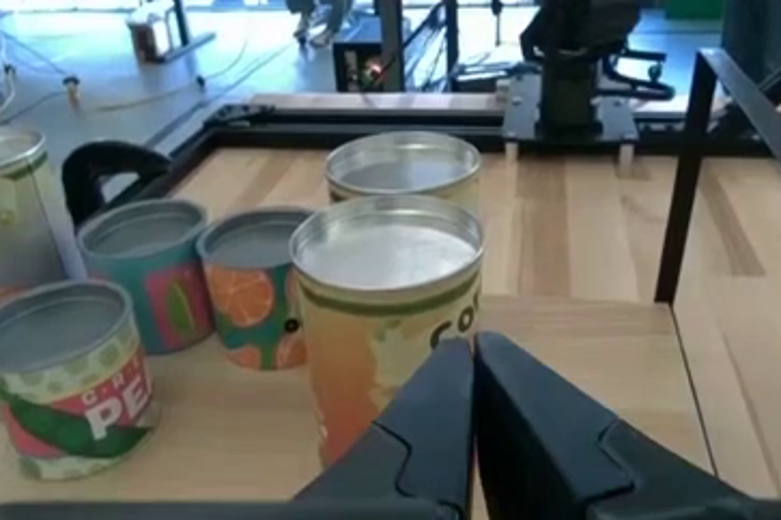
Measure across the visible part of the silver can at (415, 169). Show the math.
True size ≈ 6.6 cm
Endpoints: (328, 161), (478, 175)
Size in the image = sqrt((478 - 328)^2 + (175 - 161)^2) = 151 px
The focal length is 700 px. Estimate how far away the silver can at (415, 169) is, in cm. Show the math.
Depth = focal length * true size / size in the image = 700 * 6.6 / 151 = 30.6 cm
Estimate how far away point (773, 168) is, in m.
0.621
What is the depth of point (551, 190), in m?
0.602
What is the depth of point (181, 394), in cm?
32.6
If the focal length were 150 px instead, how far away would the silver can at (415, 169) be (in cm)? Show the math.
Depth = focal length * true size / size in the image = 150 * 6.6 / 151 = 6.6 cm
